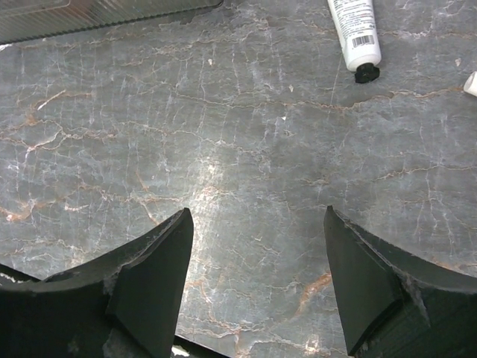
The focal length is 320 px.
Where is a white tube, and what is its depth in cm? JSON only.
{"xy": [358, 48], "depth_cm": 22.6}
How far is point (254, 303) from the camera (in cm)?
25.1
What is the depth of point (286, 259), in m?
0.25
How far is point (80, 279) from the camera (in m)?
0.07
